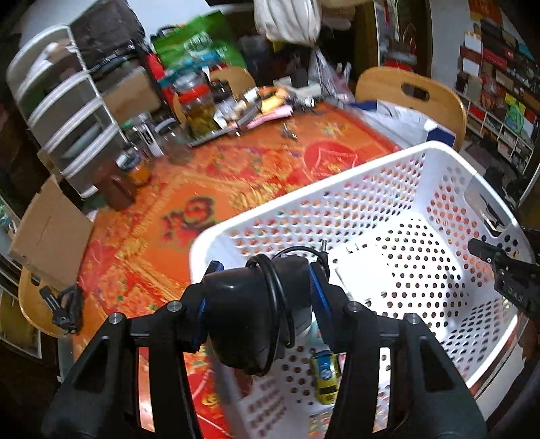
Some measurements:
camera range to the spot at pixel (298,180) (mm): 378
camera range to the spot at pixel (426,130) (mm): 405
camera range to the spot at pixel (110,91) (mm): 612
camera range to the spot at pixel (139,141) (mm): 499
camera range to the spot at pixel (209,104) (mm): 505
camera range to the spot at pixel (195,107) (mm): 491
